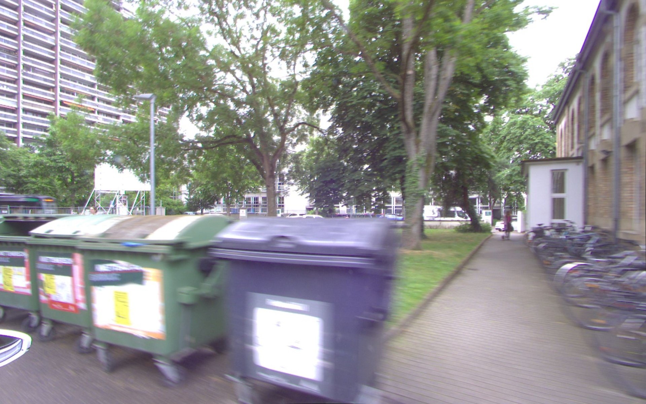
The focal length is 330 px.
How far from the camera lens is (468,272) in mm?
9025

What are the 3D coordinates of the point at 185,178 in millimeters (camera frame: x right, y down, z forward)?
(-8376, -1706, 20022)

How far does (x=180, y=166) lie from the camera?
703 inches

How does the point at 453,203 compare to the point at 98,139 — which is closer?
the point at 98,139

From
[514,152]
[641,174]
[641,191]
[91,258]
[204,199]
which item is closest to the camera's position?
[91,258]

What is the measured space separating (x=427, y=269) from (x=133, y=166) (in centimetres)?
1203

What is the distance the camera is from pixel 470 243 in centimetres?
1555

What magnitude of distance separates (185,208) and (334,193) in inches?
1648

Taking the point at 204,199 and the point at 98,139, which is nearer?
the point at 98,139

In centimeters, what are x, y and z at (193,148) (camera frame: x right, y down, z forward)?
(-648, -285, 1651)

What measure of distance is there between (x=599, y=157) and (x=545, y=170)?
2746 mm

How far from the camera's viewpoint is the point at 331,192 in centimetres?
1922

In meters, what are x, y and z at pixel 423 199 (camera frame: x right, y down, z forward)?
(3.23, -0.28, 10.69)

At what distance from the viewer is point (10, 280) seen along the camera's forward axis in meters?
4.39

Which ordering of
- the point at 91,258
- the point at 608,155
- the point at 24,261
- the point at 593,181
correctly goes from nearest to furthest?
1. the point at 91,258
2. the point at 24,261
3. the point at 608,155
4. the point at 593,181

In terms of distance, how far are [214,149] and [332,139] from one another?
8.19 metres

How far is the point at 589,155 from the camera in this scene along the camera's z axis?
43.5 ft

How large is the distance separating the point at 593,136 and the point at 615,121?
4.08m

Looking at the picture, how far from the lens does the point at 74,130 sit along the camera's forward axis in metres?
12.1

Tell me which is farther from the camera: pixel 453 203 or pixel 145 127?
pixel 453 203

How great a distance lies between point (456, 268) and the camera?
336 inches

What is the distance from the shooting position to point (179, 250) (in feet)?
9.20

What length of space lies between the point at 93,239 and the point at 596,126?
56.5 ft
